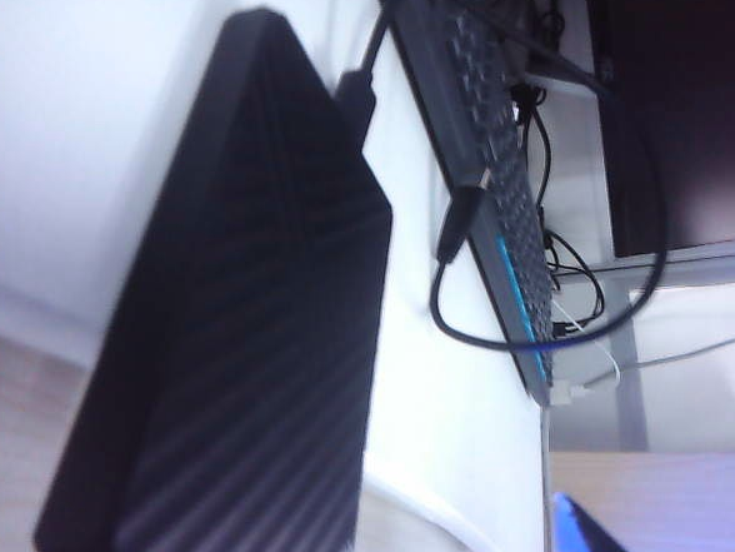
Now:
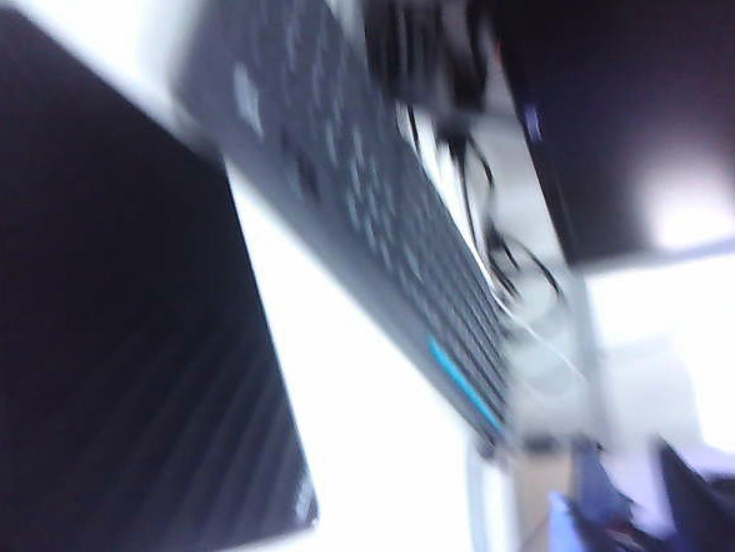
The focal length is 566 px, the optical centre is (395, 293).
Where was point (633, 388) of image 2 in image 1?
[675, 393]
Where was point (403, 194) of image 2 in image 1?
[490, 87]
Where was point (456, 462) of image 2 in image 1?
[508, 389]
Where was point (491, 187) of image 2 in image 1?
[548, 165]
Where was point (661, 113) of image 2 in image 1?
[733, 71]
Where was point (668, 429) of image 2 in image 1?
[710, 436]
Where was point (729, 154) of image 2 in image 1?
out of view
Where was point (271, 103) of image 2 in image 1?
out of view
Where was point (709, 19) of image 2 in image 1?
out of view
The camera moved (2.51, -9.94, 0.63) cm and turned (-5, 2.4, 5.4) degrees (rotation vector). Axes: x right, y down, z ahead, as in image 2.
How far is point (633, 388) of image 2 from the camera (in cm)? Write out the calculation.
Match in image 1: (675, 393)
Lens distortion: small
Corrected for the turn = (675, 393) rotated by (5, -2.4, -5.4) degrees = (649, 317)
Disparity in y = 317 − 388 = -71 px
Pixels from centre = 317 − 293 = 24 px
Depth = (focal length × move down − pixels from centre × move ahead) / disparity = (566 × (-9.94) − 24 × 0.63) / (-71) = (-5626.04 − 15.12) / (-71) = -5641.16 / (-71) = 79.5 cm
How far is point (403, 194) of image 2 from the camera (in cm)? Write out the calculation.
Match in image 1: (490, 87)
Lens distortion: small
Corrected for the turn = (490, 87) rotated by (5, -2.4, -5.4) degrees = (446, 23)
Disparity in y = 23 − 194 = -171 px
Pixels from centre = 23 − 293 = -270 px
Depth = (focal length × move down − pixels from centre × move ahead) / disparity = (566 × (-9.94) − (-270) × 0.63) / (-171) = (-5626.04 − (-170.1)) / (-171) = -5455.94 / (-171) = 31.9 cm
